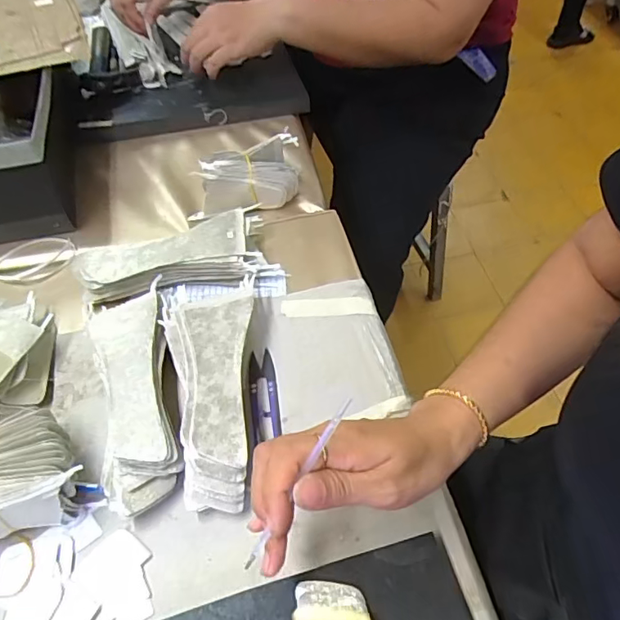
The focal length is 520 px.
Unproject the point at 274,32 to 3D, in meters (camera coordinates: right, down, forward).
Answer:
(-0.044, -0.347, 0.655)

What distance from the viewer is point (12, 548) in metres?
0.368

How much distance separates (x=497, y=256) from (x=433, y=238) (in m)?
0.362

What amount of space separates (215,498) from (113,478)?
0.078 m

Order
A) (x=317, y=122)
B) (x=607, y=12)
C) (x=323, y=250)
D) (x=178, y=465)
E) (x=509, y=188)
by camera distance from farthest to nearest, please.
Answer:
(x=607, y=12), (x=509, y=188), (x=317, y=122), (x=323, y=250), (x=178, y=465)

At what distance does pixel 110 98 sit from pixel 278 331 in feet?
1.370

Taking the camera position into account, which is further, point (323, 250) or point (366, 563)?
point (323, 250)

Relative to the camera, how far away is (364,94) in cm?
96.4

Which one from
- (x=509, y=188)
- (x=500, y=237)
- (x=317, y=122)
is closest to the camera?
(x=317, y=122)

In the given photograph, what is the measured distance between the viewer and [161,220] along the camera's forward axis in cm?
58.1

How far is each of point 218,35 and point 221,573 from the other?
1.938 feet

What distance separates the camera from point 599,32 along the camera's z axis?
215.0 centimetres

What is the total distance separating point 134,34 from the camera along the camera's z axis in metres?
0.719

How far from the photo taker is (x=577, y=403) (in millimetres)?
245

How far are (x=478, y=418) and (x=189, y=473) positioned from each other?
0.674 ft

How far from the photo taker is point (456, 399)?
34.6 cm

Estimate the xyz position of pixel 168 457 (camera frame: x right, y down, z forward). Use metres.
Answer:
(-0.101, 0.105, 0.371)

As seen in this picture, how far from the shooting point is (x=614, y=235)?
35.8cm

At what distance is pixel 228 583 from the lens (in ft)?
1.162

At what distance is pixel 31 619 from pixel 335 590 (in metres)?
0.200

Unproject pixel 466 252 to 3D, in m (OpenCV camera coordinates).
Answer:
(0.452, -0.166, 1.509)

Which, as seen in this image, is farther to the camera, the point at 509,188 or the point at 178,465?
the point at 509,188

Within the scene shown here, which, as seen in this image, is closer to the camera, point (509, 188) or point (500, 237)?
point (500, 237)
